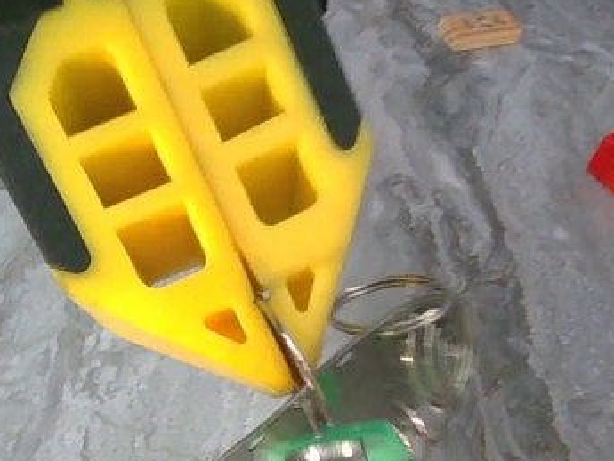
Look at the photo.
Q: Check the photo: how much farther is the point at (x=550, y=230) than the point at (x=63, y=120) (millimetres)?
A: 342
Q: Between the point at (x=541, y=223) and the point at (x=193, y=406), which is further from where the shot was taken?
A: point at (x=541, y=223)
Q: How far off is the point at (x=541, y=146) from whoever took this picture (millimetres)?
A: 496
